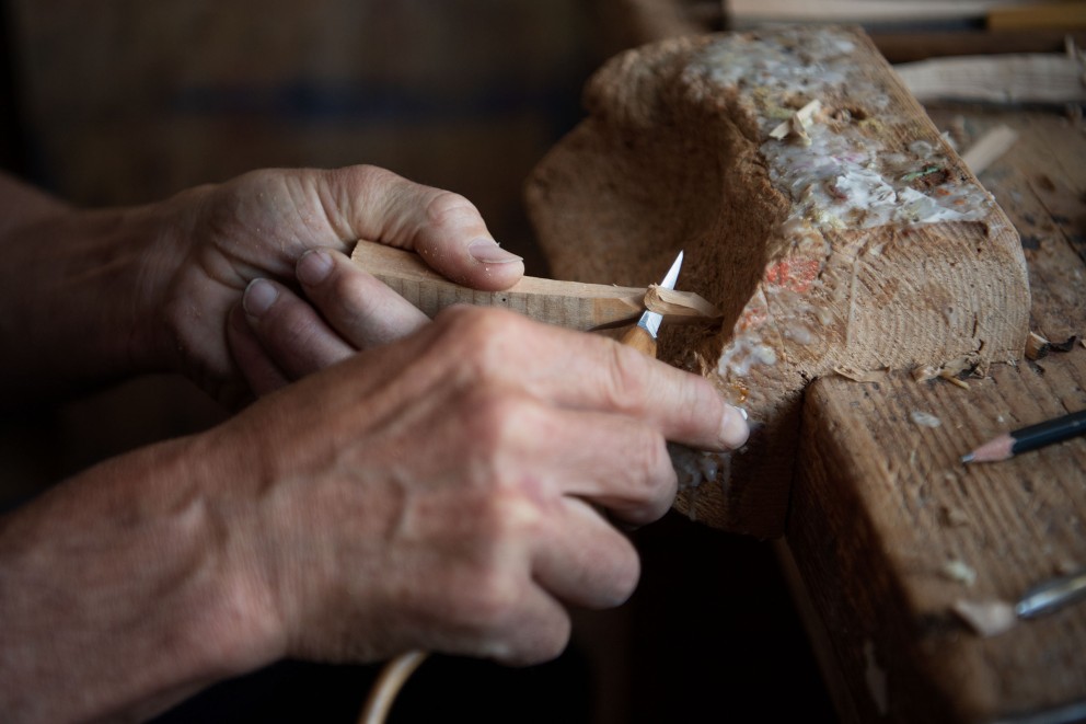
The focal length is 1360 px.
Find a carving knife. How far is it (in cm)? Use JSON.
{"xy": [651, 318], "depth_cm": 42.9}
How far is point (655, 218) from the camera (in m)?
0.542
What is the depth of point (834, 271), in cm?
41.1
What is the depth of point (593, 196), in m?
0.568
